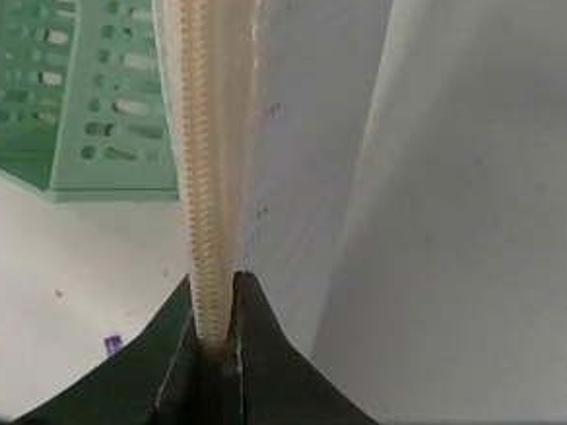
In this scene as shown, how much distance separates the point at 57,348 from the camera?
0.513 m

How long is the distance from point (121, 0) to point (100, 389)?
307 millimetres

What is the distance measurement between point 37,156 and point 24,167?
2.3cm

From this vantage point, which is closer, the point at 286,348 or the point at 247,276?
the point at 286,348

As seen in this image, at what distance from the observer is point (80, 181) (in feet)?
1.249

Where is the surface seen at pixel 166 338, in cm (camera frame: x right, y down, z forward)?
(-1.7, 1.8, 10.7)

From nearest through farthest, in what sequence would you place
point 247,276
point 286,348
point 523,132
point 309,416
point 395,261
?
point 309,416 < point 286,348 < point 247,276 < point 523,132 < point 395,261

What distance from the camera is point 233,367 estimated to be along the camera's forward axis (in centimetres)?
9.9

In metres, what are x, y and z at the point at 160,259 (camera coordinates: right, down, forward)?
(-0.073, 0.028, 0.449)

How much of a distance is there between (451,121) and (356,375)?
128 mm

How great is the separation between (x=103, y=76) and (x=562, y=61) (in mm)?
209

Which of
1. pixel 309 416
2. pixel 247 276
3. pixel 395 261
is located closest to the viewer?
pixel 309 416

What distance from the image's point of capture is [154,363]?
0.097 metres

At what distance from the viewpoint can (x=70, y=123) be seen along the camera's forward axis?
0.364m

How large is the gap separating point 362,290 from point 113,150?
0.147m

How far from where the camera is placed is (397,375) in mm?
353

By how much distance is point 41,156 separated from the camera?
1.392 feet

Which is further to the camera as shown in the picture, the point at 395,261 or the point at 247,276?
the point at 395,261

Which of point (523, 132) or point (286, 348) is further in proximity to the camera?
point (523, 132)

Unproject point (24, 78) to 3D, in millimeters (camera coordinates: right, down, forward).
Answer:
(-146, -75, 421)

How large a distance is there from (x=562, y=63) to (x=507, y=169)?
0.155ft

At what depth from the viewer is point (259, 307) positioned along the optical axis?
0.405 ft

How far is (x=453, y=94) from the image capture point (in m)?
0.332
